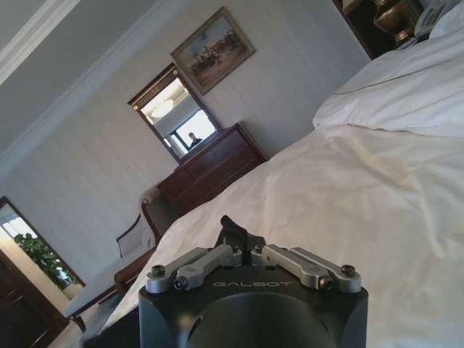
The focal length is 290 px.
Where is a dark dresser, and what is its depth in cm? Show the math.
Pixel: (230, 155)
Edge pixels: (169, 199), (251, 140)
Apparent size = √((251 - 169)² + (199 - 140)²) = 101 px
Physical size ≈ 114.0 cm
Depth = focal length · physical size / apparent size = 290 · 114.0 / 101 = 327.3 cm
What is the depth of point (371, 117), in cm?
76.9
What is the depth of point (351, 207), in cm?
50.9
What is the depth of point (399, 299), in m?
0.298
